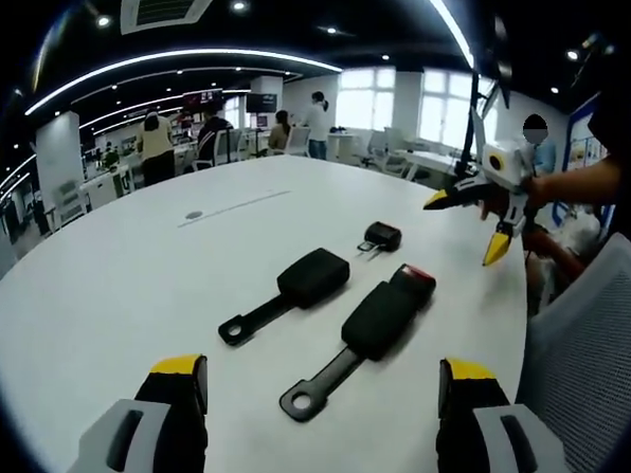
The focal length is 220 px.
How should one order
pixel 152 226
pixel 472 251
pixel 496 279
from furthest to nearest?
pixel 152 226 → pixel 472 251 → pixel 496 279

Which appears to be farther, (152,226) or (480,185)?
(152,226)

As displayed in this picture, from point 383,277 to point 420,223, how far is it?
0.21 meters

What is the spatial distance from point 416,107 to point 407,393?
176.86 inches

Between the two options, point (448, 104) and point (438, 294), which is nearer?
point (438, 294)

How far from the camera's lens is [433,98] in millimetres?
3134

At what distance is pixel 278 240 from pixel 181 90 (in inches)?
265.06

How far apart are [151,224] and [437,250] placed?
0.58m

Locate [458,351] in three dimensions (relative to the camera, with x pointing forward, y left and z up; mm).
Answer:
(169, -143, -113)

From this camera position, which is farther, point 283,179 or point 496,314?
point 283,179

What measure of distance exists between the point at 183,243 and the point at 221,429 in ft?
1.00

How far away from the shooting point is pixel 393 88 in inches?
139.45

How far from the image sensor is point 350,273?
0.28 metres

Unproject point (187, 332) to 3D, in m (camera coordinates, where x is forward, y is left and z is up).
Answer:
(0.188, 0.131, -0.096)

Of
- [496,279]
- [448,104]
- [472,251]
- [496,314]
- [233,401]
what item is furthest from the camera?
[448,104]

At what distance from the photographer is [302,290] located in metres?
0.22

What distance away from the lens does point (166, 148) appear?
1958 millimetres

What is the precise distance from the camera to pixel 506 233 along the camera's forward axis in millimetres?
216

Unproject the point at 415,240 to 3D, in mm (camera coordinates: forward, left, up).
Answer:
(359, -171, -6)

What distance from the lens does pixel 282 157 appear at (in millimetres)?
1065

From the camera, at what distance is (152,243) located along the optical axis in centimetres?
33.7

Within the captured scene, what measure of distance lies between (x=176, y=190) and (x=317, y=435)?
0.74m

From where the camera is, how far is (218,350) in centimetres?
17.5
